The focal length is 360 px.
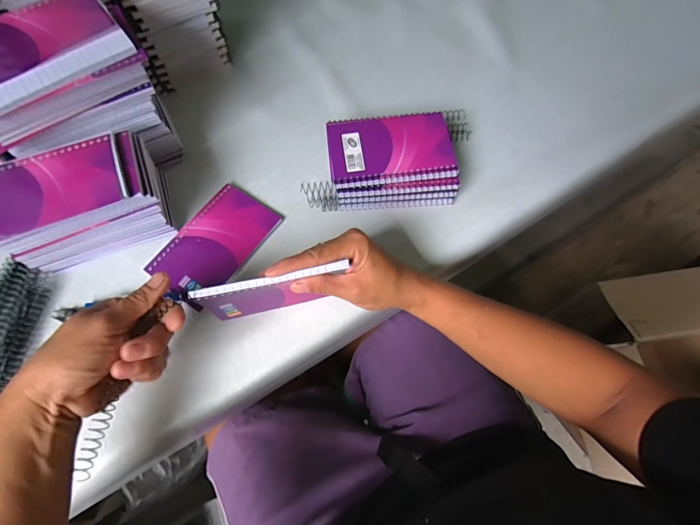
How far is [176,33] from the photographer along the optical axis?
0.417 meters

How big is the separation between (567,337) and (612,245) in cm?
94.3

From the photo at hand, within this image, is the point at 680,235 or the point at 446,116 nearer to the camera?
the point at 446,116

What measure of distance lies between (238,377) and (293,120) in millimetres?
311

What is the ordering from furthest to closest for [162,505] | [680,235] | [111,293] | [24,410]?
[680,235]
[162,505]
[111,293]
[24,410]

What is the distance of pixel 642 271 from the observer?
1.031m

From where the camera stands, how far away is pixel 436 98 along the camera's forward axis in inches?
18.15

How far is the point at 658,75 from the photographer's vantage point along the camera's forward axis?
2.044 ft

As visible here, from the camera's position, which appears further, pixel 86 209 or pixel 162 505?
pixel 162 505

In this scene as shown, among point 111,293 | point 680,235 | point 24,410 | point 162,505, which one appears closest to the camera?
point 24,410

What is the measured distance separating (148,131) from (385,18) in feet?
1.216

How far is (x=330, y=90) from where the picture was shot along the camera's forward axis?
468mm

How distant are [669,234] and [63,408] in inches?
55.82

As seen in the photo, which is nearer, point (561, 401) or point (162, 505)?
point (561, 401)

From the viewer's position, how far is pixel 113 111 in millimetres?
340

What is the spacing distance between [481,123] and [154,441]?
48.7 centimetres

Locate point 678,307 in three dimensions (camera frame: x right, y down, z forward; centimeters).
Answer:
(68.9, 9.5, 75.0)

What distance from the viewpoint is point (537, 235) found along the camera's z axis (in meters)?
1.248

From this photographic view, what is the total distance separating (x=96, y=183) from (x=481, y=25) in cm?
51.0

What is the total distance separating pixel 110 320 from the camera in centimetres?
25.2

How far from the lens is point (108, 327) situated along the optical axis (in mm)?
250

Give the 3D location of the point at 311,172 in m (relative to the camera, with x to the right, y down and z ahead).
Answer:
(-0.045, -0.105, 0.417)

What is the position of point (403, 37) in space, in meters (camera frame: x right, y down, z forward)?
(0.076, -0.319, 0.507)
